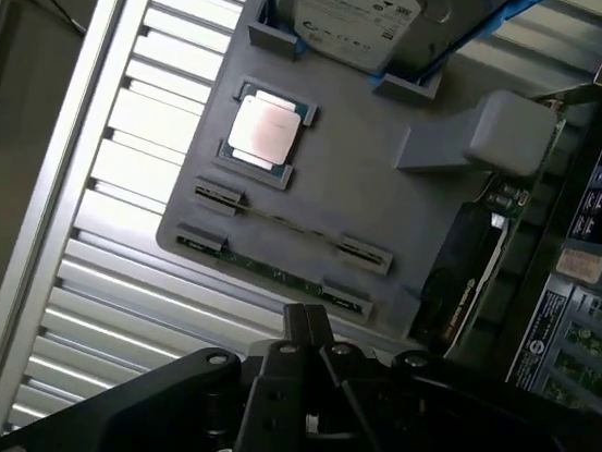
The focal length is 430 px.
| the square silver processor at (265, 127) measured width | 4.2 centimetres |
